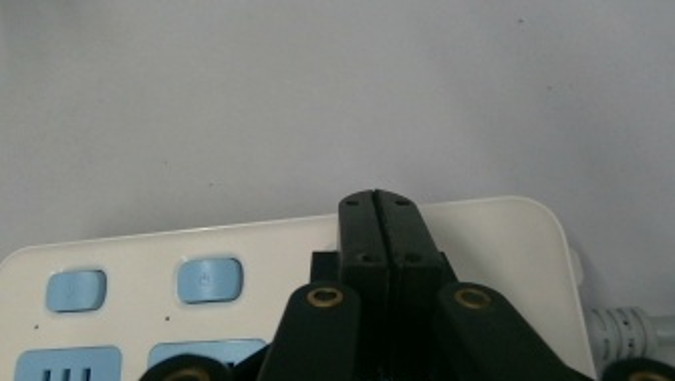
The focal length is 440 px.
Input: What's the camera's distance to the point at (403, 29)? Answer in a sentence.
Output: By my estimate, the point at (403, 29) is 16.5 centimeters from the camera.
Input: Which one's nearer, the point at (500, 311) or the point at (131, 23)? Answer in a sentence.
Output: Comparing the point at (500, 311) with the point at (131, 23), the nearer to the camera is the point at (500, 311).
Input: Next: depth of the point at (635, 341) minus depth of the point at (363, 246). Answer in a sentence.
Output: Compared with the point at (363, 246), the point at (635, 341) is farther from the lens by 2.6 centimeters.
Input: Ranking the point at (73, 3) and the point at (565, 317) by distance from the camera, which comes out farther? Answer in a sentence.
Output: In this photo, of the point at (73, 3) and the point at (565, 317), the more distant one is the point at (73, 3).
